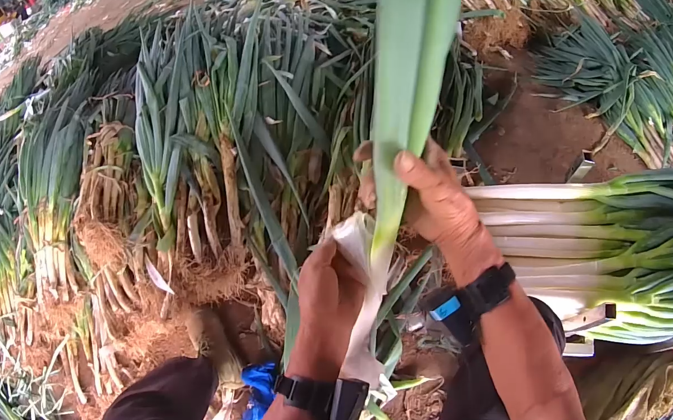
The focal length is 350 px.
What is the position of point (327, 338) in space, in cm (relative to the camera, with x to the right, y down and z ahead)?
(-0.9, 14.6, 37.5)

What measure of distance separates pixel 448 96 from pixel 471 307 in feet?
2.820

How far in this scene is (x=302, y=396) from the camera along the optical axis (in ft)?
1.117

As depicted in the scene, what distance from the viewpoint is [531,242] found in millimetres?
558

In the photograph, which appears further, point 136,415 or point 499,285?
point 136,415

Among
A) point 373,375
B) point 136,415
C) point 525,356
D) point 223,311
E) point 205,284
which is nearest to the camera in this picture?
point 525,356

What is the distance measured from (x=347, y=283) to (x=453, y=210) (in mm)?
158

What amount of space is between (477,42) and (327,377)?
140.7 cm

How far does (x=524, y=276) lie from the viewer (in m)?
0.511

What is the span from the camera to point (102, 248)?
788mm

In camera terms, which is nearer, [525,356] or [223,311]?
[525,356]

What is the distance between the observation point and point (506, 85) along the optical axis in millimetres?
1150

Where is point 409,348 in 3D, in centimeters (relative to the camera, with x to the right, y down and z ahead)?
(18.4, 33.6, 78.8)

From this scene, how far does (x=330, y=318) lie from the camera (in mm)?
383

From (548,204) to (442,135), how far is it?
47.9 centimetres

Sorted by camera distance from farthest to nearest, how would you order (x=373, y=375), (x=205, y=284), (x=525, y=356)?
(x=205, y=284) → (x=373, y=375) → (x=525, y=356)

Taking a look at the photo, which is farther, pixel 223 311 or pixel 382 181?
pixel 223 311

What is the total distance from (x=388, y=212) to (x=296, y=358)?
0.194 meters

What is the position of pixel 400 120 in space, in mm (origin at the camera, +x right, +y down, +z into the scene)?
(55, -79, 292)

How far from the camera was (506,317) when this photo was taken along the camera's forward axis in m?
0.314

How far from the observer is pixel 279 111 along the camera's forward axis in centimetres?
89.4

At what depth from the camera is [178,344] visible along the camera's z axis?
844mm

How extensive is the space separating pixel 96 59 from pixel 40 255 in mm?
1029
